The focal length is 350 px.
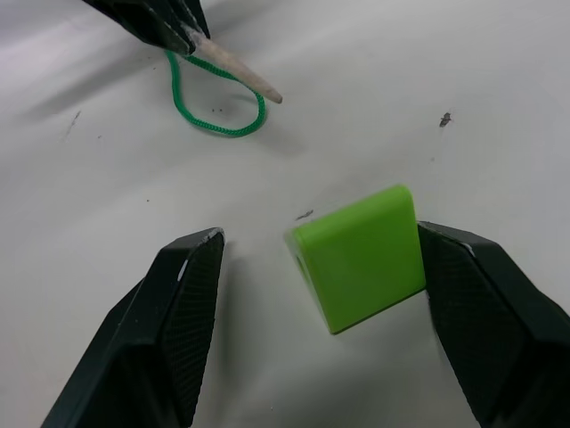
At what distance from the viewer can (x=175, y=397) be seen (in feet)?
0.212

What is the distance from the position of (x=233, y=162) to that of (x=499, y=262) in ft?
0.279

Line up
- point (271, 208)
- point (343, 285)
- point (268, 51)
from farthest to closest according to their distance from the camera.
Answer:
1. point (268, 51)
2. point (271, 208)
3. point (343, 285)

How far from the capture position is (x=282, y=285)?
10.0 centimetres

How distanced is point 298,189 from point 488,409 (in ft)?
0.244

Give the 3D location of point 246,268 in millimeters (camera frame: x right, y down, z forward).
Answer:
(-11, 17, 103)

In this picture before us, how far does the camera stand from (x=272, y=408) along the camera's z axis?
0.084 meters

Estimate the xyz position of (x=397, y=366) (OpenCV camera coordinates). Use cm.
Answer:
(2.8, 3.9, 8.8)

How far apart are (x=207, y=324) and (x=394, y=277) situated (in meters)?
0.049

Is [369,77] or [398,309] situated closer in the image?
[398,309]

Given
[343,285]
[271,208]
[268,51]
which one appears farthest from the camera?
[268,51]

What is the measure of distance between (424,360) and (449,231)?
3.4 cm

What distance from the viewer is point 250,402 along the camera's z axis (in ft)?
0.278

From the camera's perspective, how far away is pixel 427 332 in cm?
9.1

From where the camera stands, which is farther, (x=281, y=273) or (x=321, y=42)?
(x=321, y=42)

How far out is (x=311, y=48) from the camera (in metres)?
0.147

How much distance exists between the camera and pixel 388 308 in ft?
0.313

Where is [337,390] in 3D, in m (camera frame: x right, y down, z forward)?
(0.013, 0.044, 0.086)

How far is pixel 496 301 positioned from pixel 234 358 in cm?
6.2

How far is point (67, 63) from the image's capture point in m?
0.164

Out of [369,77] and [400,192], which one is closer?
[400,192]

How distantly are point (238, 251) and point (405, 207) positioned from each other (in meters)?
0.050

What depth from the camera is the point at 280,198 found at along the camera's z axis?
0.113 m
